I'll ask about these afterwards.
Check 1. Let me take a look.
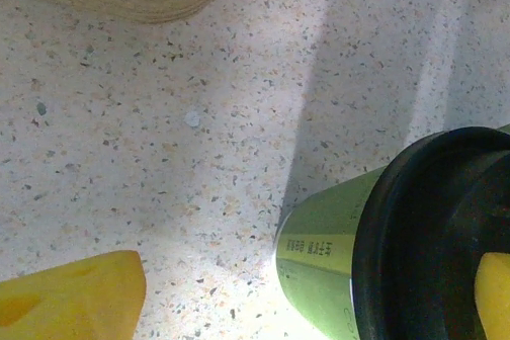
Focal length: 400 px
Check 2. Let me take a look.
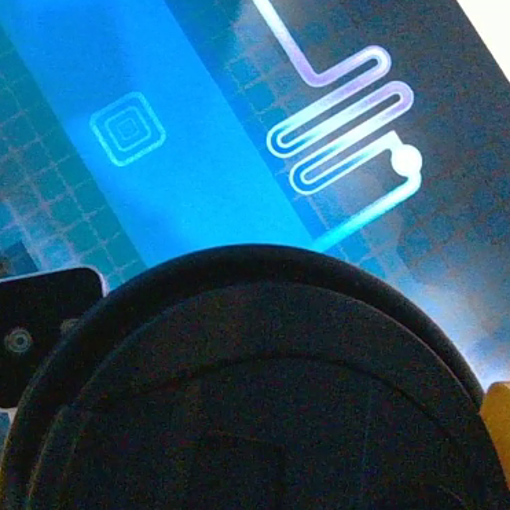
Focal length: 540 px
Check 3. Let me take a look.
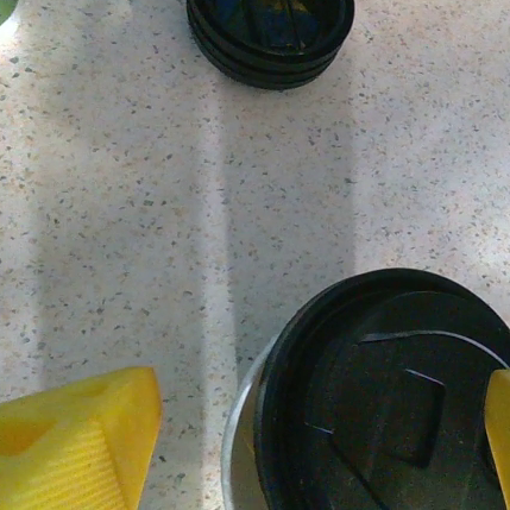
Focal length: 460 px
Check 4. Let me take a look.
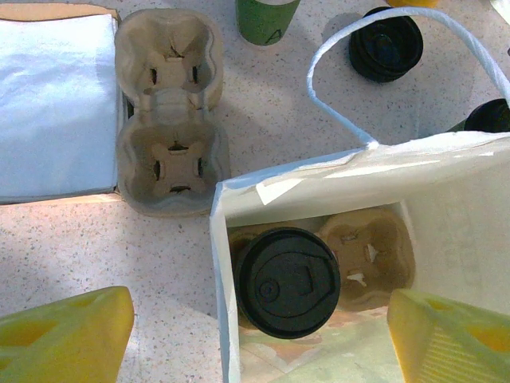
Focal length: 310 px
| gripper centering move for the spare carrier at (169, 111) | 8.8 centimeters to the left, 0.4 centimeters up |
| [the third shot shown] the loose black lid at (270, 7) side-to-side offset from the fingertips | 3.1 centimeters to the left |
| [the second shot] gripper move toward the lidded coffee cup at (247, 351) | 0.5 centimeters to the right, 1.7 centimeters up, 0.4 centimeters back |
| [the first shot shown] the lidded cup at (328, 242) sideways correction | 0.6 centimeters to the right |
